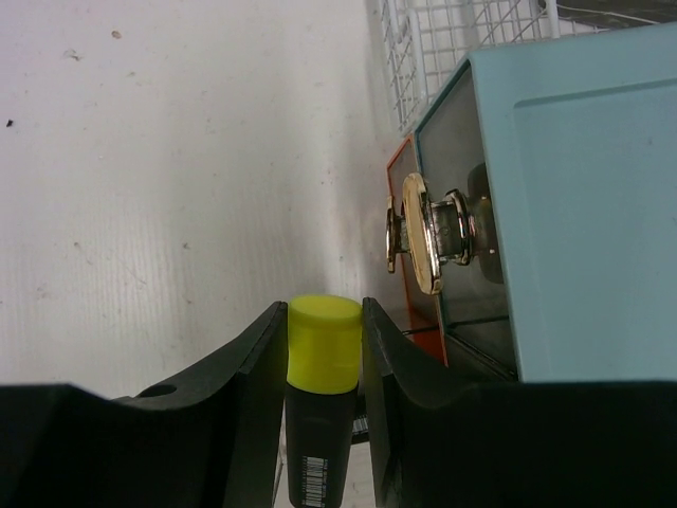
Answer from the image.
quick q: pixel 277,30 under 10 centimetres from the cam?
No
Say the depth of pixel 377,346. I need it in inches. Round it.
I'd estimate 4 inches.
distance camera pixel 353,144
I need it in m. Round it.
Estimated at 0.25 metres.
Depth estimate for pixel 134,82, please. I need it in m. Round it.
Looks like 0.24 metres.
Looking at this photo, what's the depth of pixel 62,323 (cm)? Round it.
24 centimetres or so.
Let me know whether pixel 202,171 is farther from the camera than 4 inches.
Yes
